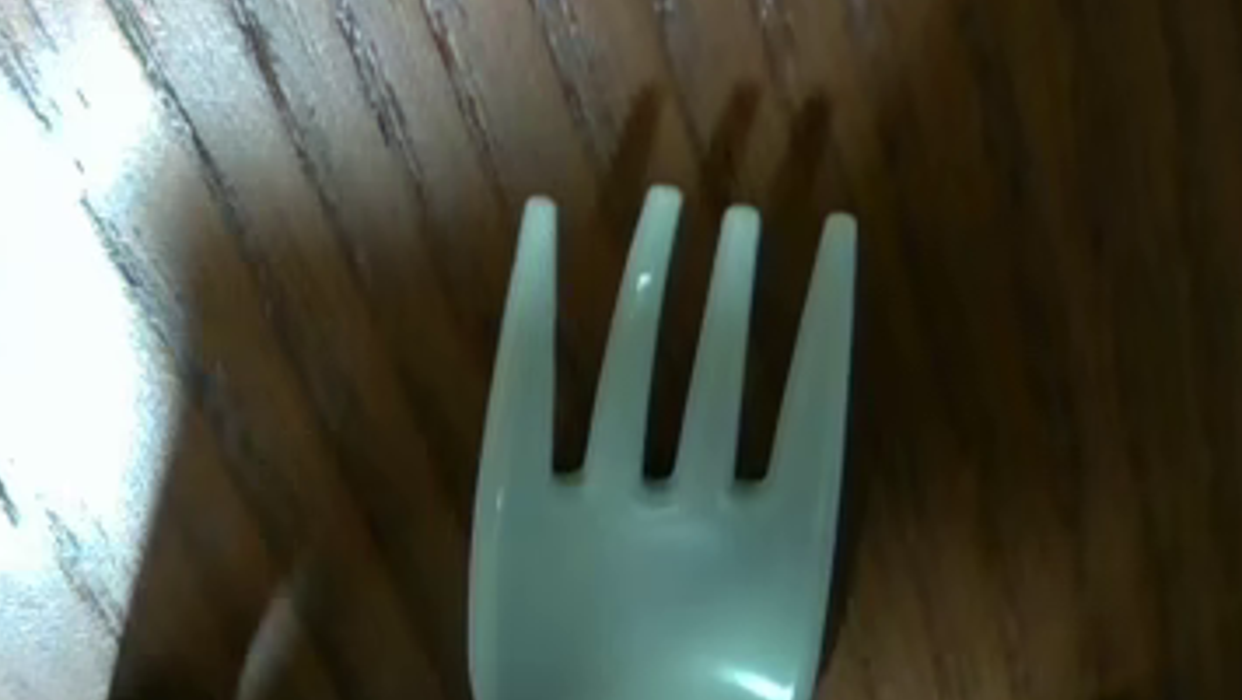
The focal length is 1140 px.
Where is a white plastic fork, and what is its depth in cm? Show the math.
Pixel: (645, 582)
Endpoints: (474, 588), (821, 627)
Size in pixels = √((821 - 474)² + (627 - 588)²) = 349 px
Physical size ≈ 2.5 cm
Depth = focal length × physical size / size in pixels = 1140 × 2.5 / 349 = 8.2 cm
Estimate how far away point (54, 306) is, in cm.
7.6
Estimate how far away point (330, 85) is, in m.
0.070
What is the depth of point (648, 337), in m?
0.074
